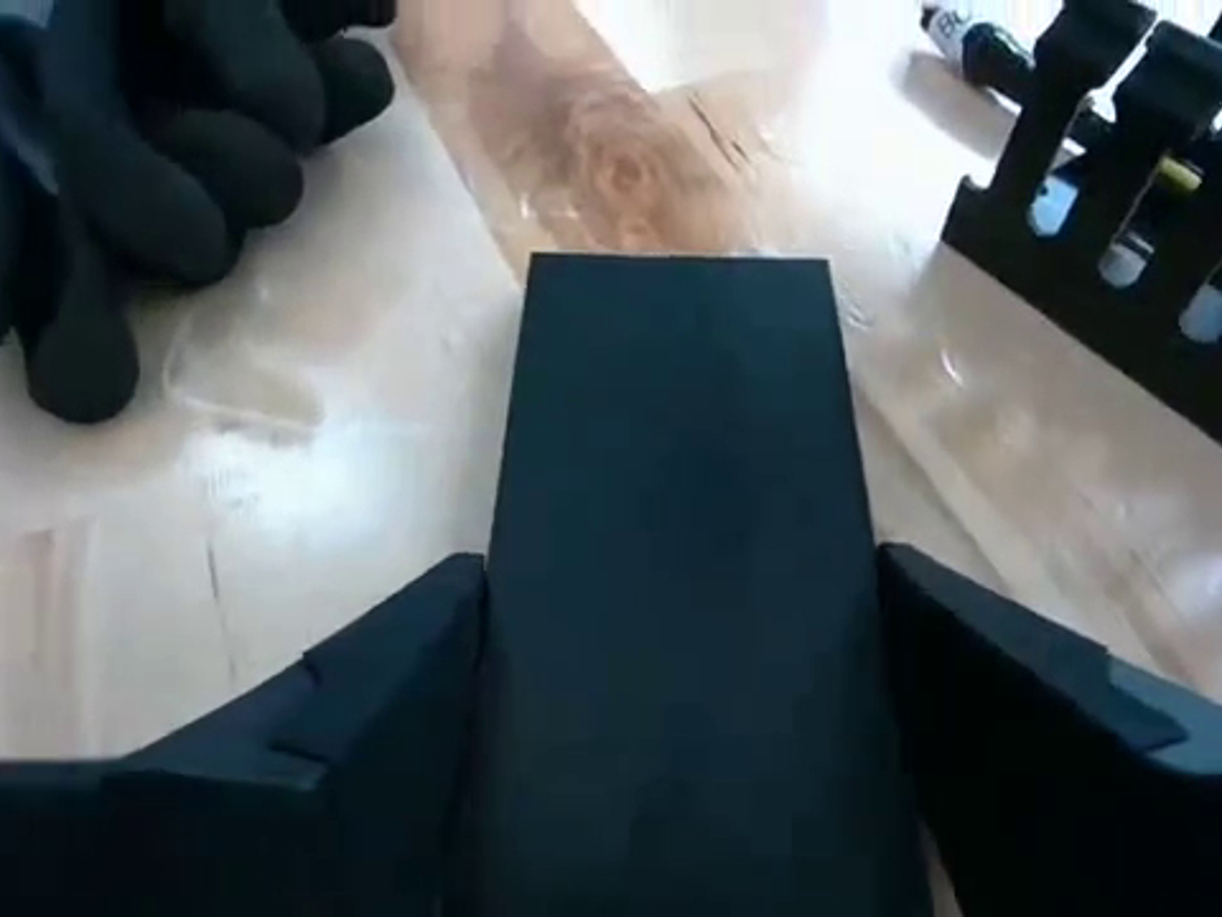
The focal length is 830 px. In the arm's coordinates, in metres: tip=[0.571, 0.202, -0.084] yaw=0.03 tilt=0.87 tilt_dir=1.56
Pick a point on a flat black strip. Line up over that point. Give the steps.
Flat black strip: at (681, 561)
Spot straight below the gripper: (707, 601)
Gap right in the image: about -0.005 m
Gap up in the image: about 0.001 m
Image right, in the arm's axes = (cos(yaw), sin(yaw)) = (cos(0.03), sin(0.03)) = (1.000, 0.030)
Image up, in the arm's axes = (-sin(yaw), cos(yaw)) = (-0.030, 1.000)
Move = gap right * image right + gap up * image up = -0.005 * (1.000, 0.030) + 0.001 * (-0.030, 1.000) = (-0.005, 0.001) m
New position = tip + move = (0.571, 0.202) + (-0.005, 0.001) = (0.566, 0.203) m
Length of the move = sqrt((-0.005)^2 + 0.001^2) = 0.005 m
Lined up already (within 0.02 m)? 0.005 < 0.02, so yes
